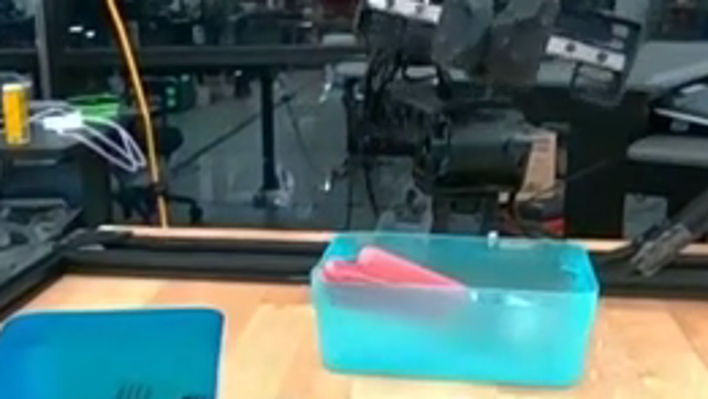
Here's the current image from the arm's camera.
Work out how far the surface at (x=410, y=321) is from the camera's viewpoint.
57.4 centimeters.
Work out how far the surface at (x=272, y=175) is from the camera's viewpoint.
369.2 centimeters.
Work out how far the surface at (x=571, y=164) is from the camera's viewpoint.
111.1 centimeters.
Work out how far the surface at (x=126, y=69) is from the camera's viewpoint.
352.6 centimeters.
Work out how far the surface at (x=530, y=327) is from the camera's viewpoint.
56.2 centimeters.
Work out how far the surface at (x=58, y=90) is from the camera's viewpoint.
350.3 centimeters.
